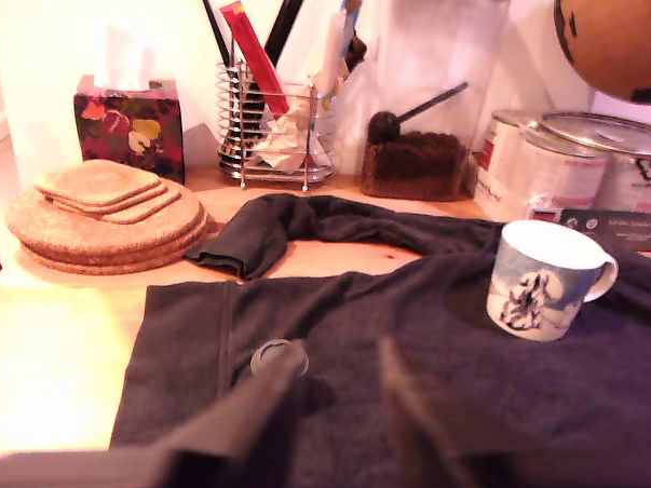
Of the surface at 167,418 and the surface at 421,296, which sits deeper in the scene?
The surface at 421,296
please estimate depth for the surface at 353,140
Give it in centimeters. No need to be exact.
73 cm
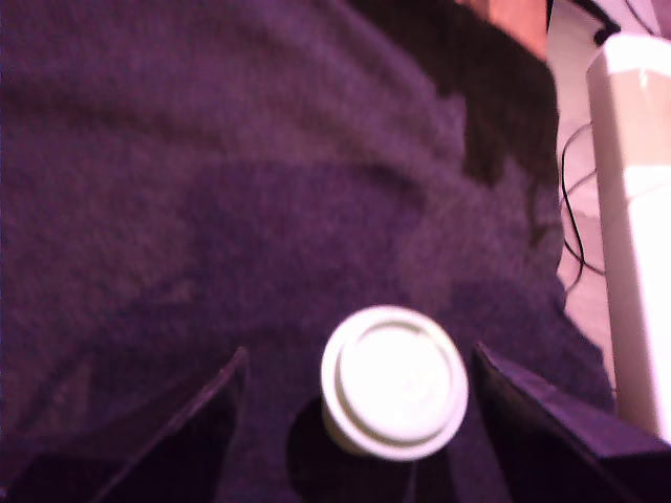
please estimate depth for the surface at 228,181
Give it in centimeters. No need to be exact.
18 cm
